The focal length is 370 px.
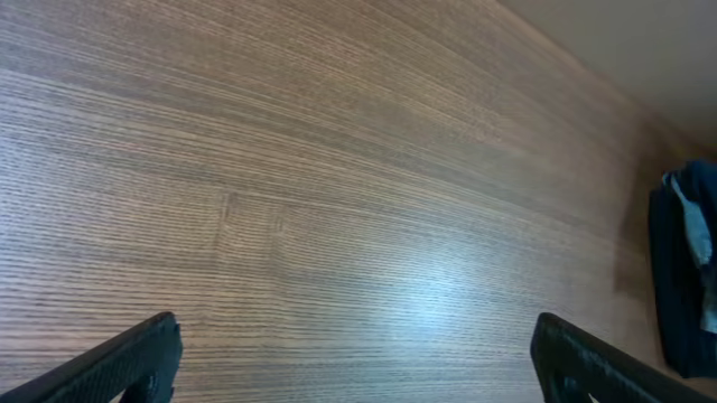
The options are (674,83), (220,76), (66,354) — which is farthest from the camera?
(674,83)

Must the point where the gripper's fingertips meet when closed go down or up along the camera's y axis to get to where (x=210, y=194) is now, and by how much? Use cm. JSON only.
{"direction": "up", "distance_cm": 3.9}

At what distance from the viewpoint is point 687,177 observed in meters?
0.53

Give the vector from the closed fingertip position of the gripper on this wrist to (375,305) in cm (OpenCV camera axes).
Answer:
(1.3, 4.3, 17.8)

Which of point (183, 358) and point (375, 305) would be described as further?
point (375, 305)

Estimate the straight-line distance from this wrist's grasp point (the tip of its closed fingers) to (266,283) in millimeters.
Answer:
152

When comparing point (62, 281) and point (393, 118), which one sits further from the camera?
point (393, 118)

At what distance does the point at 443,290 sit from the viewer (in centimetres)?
30.9

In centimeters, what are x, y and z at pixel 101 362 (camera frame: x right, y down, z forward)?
(-4.8, 3.0, 6.7)

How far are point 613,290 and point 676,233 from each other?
160 millimetres

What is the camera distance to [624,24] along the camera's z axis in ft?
1.38

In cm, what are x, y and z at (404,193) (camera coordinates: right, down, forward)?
(3.8, -0.8, 30.2)

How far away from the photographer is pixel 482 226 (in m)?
0.34

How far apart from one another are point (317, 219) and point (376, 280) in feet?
0.22

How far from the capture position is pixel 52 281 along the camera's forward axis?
18.0 cm

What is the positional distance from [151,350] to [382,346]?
0.21 meters

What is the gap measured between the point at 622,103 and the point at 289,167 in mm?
535

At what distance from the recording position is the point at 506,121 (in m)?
0.39

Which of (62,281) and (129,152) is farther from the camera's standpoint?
(129,152)

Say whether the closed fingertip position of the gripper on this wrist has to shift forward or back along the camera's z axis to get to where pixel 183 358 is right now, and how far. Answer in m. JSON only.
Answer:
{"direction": "forward", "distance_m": 0.109}

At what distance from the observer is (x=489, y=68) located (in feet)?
1.25

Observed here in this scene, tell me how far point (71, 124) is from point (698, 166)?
721 millimetres

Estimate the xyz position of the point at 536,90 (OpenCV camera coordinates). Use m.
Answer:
(0.207, -0.132, 0.423)

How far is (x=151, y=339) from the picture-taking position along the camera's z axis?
0.270 ft

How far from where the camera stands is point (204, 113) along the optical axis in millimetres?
229

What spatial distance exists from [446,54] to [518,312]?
0.26 metres

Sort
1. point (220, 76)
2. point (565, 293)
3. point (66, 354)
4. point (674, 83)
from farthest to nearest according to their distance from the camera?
point (674, 83) > point (565, 293) > point (220, 76) > point (66, 354)
